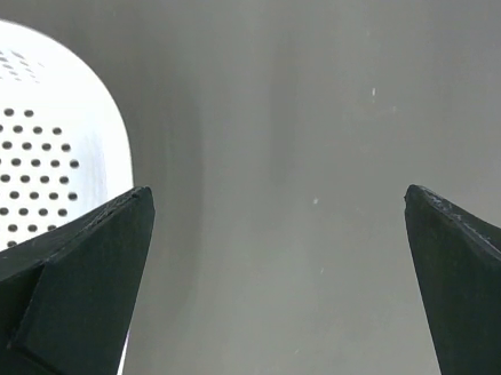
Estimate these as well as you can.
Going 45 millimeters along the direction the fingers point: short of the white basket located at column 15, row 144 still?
yes
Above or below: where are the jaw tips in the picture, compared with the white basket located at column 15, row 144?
In the picture, the jaw tips are below the white basket located at column 15, row 144.
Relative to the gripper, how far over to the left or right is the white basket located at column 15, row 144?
About 0.171 meters left.
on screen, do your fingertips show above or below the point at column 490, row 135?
In the photo, the fingertips are below the point at column 490, row 135.
